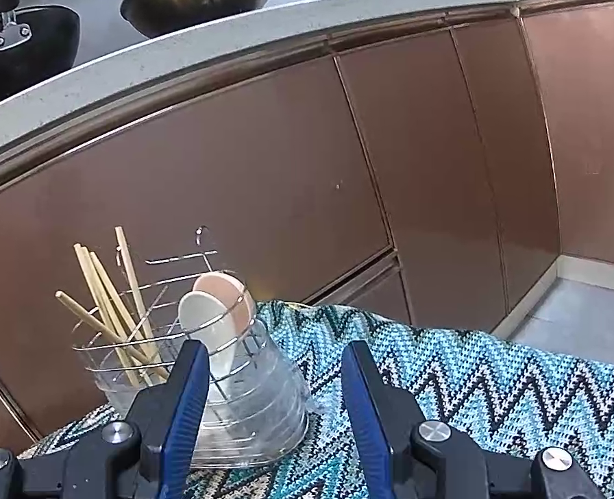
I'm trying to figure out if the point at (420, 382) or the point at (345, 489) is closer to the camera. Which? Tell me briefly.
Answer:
The point at (345, 489) is closest.
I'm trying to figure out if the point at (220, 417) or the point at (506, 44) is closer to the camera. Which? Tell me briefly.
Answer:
The point at (220, 417) is closest.
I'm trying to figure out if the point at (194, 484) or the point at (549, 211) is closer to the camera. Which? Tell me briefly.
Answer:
The point at (194, 484) is closest.
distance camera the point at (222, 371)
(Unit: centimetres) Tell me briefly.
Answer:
Its depth is about 26.1 centimetres.
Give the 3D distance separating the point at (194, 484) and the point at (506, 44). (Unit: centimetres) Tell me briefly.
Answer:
About 95.1 centimetres.
